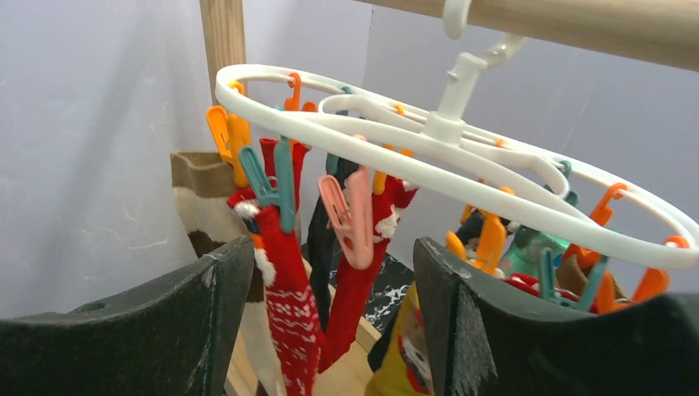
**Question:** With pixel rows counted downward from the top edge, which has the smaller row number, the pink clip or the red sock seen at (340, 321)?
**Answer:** The pink clip

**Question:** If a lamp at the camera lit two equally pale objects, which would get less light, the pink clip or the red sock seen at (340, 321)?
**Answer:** The red sock

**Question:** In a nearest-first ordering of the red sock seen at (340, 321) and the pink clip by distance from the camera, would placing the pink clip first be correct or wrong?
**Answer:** Correct

